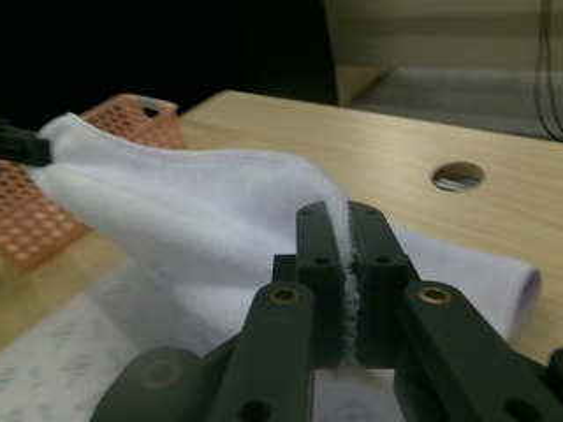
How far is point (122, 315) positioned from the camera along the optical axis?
370mm

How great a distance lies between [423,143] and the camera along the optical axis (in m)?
0.43

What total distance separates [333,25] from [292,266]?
1.79 meters

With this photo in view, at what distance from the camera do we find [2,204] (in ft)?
2.02

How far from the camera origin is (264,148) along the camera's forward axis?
1.779ft

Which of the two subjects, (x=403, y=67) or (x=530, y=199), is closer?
(x=530, y=199)

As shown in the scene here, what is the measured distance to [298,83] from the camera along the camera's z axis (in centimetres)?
142.5

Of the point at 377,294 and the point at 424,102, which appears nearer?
the point at 377,294

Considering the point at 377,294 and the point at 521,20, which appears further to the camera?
the point at 521,20

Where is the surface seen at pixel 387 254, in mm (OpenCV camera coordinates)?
(22, 9, 80)

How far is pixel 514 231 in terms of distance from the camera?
0.976 feet

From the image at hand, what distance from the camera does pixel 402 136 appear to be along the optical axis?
45.5 centimetres

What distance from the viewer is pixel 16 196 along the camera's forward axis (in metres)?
0.62

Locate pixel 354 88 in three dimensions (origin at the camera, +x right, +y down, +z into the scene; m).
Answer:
(0.386, -0.645, 1.995)

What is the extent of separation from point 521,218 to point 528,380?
307 millimetres

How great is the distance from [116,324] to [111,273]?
0.266 ft

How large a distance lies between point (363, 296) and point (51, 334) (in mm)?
400

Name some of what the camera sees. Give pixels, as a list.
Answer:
- towel (196, 201)
